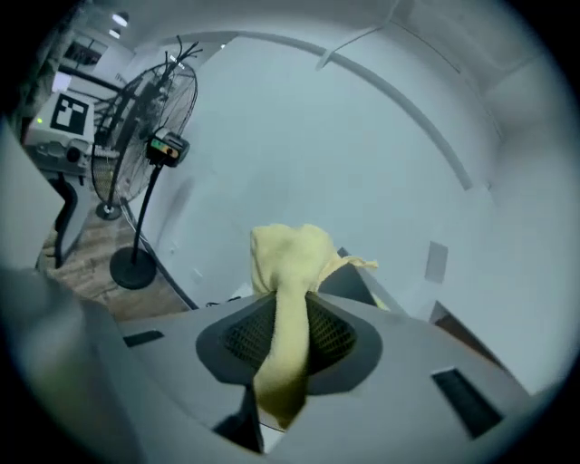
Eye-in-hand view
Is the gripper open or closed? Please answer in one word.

Closed

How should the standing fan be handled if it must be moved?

Hold it by the pole, avoiding the blades.

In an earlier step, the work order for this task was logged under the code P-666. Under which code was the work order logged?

P-666

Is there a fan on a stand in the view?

Yes, on the left.

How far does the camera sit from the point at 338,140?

Roughly 62.5cm.

